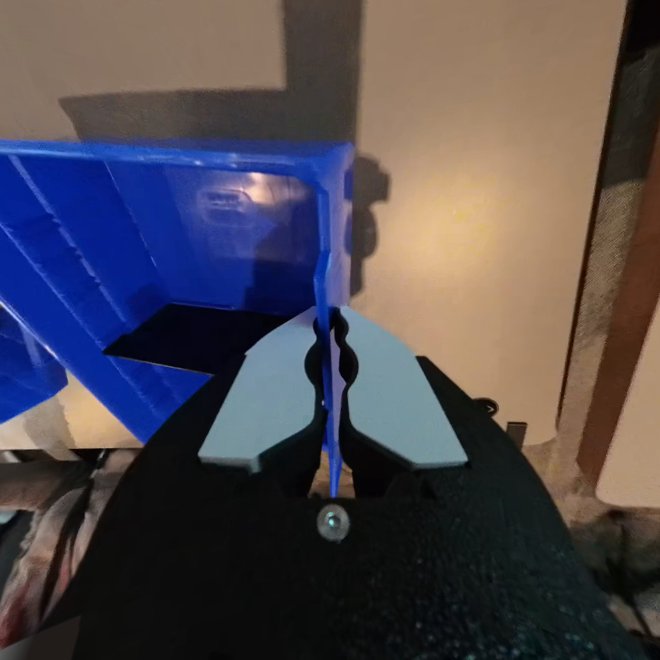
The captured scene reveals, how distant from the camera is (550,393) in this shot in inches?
11.05

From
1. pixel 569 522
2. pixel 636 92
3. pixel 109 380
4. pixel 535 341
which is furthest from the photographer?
pixel 569 522

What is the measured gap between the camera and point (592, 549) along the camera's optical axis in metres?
1.584

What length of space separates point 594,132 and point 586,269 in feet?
0.307

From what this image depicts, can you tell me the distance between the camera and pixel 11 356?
1.255ft

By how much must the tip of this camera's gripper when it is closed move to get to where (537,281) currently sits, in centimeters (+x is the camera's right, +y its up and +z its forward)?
(17.0, 3.0, 8.2)

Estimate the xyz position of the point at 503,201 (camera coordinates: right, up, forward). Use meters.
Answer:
(0.127, 0.094, 0.203)

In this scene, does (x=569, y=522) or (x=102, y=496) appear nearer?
(x=102, y=496)

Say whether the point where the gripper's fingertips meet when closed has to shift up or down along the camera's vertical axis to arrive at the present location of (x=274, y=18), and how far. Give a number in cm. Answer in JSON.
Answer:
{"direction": "up", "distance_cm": 18.7}

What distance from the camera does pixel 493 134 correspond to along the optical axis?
18.4 cm

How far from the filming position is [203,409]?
0.075 metres

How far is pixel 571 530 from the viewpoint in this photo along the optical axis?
1.587m

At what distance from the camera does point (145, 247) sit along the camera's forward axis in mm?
236

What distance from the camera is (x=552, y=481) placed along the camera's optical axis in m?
1.393

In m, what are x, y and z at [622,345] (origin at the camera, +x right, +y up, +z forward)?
(0.200, -0.011, 0.189)

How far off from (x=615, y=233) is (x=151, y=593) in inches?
11.88

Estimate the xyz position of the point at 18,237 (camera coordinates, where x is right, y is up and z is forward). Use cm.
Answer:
(-18.3, 5.4, 16.3)

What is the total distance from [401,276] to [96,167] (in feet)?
0.787

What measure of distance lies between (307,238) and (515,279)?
0.572ft

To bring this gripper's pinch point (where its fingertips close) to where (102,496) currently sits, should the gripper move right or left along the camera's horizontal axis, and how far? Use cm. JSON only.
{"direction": "left", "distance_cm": 40.7}

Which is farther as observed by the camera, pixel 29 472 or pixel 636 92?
pixel 29 472

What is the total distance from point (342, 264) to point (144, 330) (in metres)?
0.187

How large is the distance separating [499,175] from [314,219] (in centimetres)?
13.5

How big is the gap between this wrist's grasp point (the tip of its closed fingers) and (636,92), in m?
0.224

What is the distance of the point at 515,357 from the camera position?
267 mm

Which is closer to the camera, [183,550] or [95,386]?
[183,550]

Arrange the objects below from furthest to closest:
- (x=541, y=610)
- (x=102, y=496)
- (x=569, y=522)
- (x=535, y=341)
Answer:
(x=569, y=522) > (x=102, y=496) > (x=535, y=341) > (x=541, y=610)
